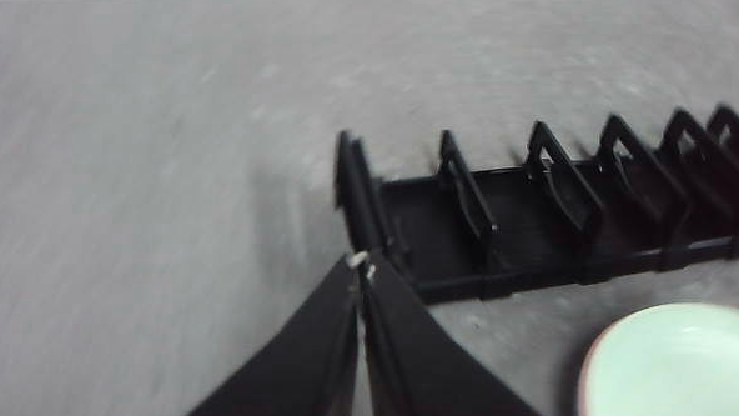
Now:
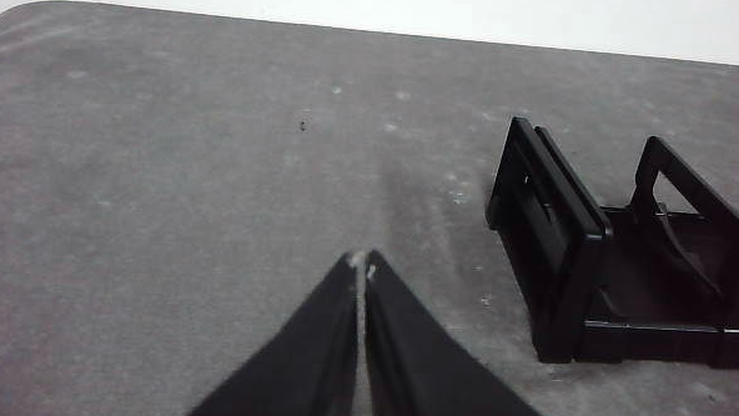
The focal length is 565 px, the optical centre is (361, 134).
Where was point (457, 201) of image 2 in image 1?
[310, 186]
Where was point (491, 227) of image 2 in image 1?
[334, 209]
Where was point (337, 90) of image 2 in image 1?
[206, 76]
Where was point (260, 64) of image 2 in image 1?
[130, 54]
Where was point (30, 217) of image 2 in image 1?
out of view
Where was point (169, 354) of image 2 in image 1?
[88, 375]
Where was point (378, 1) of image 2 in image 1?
out of view
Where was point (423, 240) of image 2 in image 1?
[281, 231]
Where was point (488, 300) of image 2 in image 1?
hidden
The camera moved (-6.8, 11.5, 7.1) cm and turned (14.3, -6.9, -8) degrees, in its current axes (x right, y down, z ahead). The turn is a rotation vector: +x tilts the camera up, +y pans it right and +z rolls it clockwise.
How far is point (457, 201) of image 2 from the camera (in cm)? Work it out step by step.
Same point in image 1: (310, 186)
Lens distortion: small
Without the rotation = (310, 186) rotated by (-14.3, 6.9, 8) degrees = (360, 330)
Disparity in y = 330 - 201 = 129 px
Pixels from centre = 330 - 134 = 196 px
Depth = (focal length * move down - pixels from centre * move ahead) / disparity = (565 * 11.5 - 196 * 7.1) / 129 = (6497.5 - 1391.6) / 129 = 5105.9 / 129 = 39.6 cm
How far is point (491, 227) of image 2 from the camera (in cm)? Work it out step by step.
Same point in image 1: (334, 209)
Lens distortion: small
Without the rotation = (334, 209) rotated by (-14.3, 6.9, 8) degrees = (382, 360)
Disparity in y = 360 - 227 = 133 px
Pixels from centre = 360 - 134 = 226 px
Depth = (focal length * move down - pixels from centre * move ahead) / disparity = (565 * 11.5 - 226 * 7.1) / 133 = (6497.5 - 1604.6) / 133 = 4892.9 / 133 = 36.8 cm
